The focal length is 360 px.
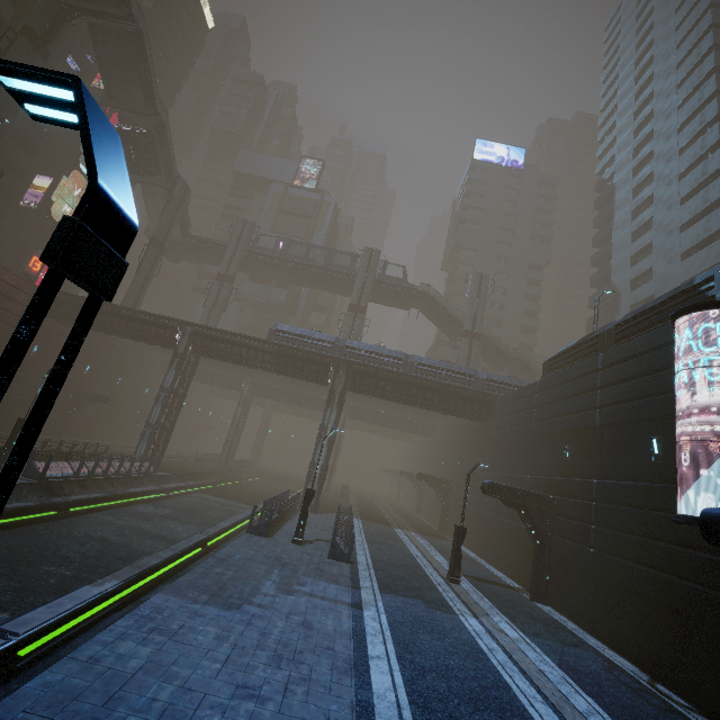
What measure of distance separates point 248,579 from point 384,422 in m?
38.5

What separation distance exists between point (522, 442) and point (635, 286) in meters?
26.9

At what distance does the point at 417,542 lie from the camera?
25.5 m

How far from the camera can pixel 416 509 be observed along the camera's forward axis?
46.1m

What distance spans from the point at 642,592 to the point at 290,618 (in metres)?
11.8

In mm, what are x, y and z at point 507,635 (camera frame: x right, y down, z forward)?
(4954, 9211, 12055)

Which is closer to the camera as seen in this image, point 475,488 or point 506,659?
point 506,659

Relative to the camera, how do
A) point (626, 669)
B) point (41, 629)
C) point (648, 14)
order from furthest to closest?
point (648, 14) > point (626, 669) > point (41, 629)

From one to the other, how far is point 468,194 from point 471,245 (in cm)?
1156

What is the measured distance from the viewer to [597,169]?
50562 mm

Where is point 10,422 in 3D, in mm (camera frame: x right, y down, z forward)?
(-29822, 5330, 30734)

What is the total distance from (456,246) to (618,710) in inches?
2531

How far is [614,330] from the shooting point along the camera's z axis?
17.4 meters

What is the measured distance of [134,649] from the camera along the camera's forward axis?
6.63 m

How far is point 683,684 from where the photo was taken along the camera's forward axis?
1043cm

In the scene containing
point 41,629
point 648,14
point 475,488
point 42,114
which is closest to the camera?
point 42,114

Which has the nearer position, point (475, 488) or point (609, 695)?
point (609, 695)

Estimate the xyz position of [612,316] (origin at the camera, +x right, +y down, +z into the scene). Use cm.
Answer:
(2793, -479, 3981)

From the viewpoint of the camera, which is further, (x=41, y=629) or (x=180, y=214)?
(x=180, y=214)

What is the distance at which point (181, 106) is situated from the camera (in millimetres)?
79375

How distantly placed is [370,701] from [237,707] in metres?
2.52

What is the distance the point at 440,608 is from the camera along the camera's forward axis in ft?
42.7

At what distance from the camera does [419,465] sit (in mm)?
55250
